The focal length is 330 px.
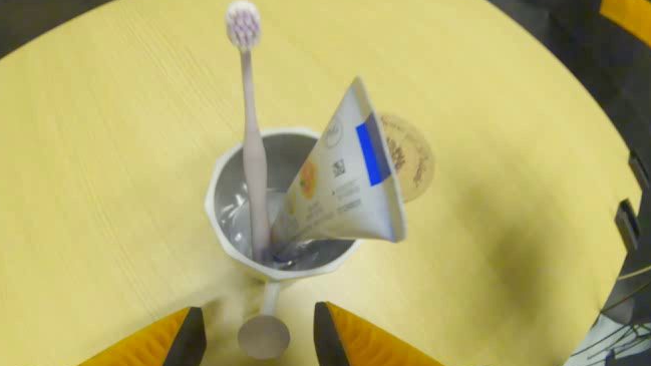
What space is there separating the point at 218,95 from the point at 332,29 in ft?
0.65

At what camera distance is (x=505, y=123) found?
38.7 centimetres

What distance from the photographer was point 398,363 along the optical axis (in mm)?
96

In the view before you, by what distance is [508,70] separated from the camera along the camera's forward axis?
17.49 inches

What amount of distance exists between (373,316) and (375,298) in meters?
0.02

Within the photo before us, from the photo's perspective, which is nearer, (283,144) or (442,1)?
(283,144)

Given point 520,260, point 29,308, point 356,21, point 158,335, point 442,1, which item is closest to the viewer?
point 158,335

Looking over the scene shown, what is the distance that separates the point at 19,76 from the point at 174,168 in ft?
1.03

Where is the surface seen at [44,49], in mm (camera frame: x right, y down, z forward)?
(-394, -225, 284)

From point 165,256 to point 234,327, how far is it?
0.09 meters

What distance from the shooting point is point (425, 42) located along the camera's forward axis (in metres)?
0.42

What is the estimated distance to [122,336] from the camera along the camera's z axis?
0.19m

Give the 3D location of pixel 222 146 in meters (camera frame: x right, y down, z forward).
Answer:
(-0.096, -0.039, 0.285)

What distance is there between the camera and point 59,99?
0.859 ft

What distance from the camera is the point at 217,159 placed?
0.913 ft

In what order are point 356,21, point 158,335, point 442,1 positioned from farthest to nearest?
point 442,1
point 356,21
point 158,335

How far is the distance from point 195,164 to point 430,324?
0.917 ft

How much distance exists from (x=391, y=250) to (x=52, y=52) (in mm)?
517

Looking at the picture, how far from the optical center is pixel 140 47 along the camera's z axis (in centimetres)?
31.5

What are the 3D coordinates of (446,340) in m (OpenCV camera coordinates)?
(0.126, 0.171, 0.259)

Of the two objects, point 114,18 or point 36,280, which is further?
point 114,18

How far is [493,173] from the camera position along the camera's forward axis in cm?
34.7

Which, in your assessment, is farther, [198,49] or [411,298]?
[198,49]
